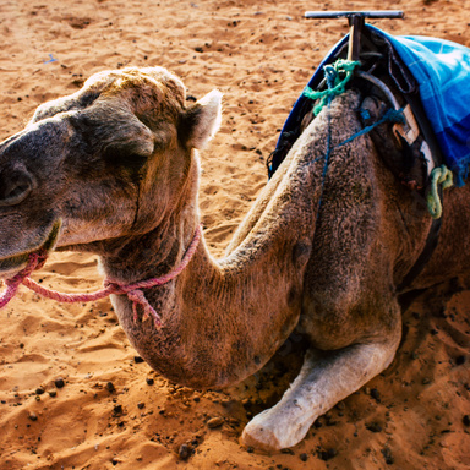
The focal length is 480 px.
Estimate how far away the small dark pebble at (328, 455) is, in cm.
254.3
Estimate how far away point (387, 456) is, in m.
2.56
